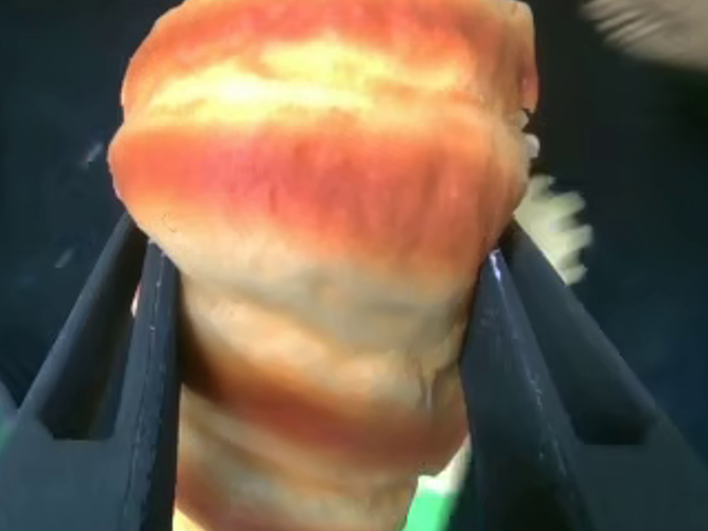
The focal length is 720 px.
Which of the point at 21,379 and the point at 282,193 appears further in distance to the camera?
the point at 21,379

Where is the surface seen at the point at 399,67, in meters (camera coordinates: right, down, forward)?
(0.006, -0.026, 0.096)

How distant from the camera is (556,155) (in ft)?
0.755

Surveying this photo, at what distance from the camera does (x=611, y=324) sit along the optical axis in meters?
0.234

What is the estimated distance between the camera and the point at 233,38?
0.320 feet

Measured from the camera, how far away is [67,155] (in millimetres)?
232

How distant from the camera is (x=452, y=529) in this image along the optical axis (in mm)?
239

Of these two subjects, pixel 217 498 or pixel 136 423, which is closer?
pixel 136 423

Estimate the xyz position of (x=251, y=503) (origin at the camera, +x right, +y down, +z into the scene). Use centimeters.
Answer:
(-1.6, 3.7, 11.3)

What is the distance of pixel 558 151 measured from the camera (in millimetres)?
230

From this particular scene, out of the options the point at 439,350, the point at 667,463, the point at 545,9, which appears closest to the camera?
the point at 667,463

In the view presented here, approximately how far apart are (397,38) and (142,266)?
0.050 m

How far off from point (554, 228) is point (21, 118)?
17.7 centimetres

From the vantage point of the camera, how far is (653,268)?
23.2 centimetres

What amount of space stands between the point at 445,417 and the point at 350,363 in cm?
2.0

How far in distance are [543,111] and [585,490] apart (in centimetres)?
17.0

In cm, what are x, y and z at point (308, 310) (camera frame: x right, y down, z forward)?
(-0.6, 0.6, 9.7)

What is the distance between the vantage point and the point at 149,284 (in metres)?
0.103

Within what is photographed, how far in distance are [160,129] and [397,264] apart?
0.038 metres

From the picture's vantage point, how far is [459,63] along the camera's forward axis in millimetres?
98

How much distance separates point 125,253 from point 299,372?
3.4 centimetres

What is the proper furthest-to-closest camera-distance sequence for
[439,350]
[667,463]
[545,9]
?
[545,9] > [439,350] > [667,463]

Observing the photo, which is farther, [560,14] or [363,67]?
[560,14]
